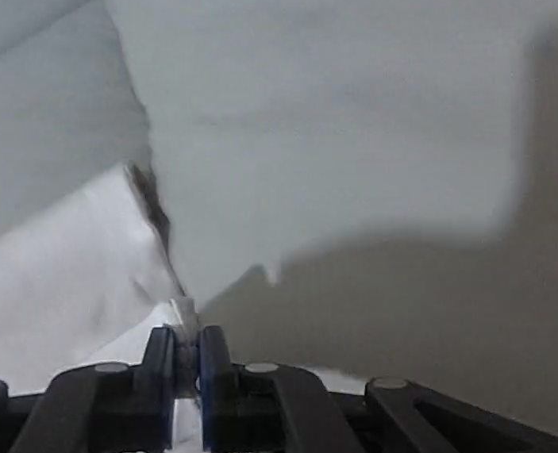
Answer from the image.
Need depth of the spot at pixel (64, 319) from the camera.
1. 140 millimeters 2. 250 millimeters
2
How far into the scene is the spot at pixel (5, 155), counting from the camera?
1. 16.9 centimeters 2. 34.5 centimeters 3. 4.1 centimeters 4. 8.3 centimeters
2
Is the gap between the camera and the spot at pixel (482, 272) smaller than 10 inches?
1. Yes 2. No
1
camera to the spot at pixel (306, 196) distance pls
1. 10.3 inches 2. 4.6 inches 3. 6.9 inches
3
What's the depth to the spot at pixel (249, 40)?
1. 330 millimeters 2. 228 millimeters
2
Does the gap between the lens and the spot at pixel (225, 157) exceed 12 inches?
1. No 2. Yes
1
